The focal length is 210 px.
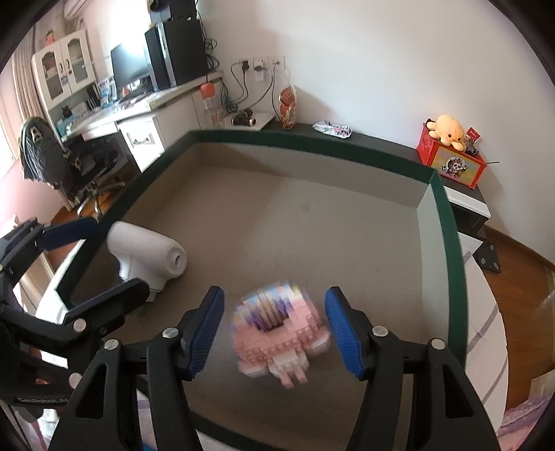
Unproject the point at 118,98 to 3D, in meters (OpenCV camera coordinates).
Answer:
(-1.276, -1.146, 1.129)

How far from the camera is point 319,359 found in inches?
4.75

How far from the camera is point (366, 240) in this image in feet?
0.575

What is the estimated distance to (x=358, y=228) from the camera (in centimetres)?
18.4

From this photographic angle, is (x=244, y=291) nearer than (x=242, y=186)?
Yes

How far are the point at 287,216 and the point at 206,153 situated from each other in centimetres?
13.4

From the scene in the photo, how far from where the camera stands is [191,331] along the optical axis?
77 mm

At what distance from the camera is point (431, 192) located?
0.522 feet

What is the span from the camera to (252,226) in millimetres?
192

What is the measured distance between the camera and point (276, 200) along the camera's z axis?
0.211m

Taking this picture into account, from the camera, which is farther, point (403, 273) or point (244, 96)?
point (244, 96)

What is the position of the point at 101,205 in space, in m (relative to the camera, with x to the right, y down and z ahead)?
(-1.472, -0.270, 1.375)

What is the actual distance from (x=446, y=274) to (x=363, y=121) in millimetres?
1050

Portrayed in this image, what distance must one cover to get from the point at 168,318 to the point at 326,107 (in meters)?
1.112

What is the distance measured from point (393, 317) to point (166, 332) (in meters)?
0.146

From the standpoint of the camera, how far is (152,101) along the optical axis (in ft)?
2.049
